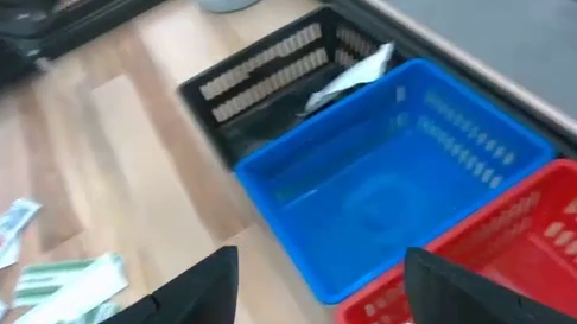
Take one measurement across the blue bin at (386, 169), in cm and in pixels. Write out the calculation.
Actual span ≈ 15.3 cm
Edge pixels: (279, 238), (487, 100)
Span in the image = √((487 − 279)² + (238 − 100)²) = 250 px
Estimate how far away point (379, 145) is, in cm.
29.8
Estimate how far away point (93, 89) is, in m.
0.435
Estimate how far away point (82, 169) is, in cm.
36.7
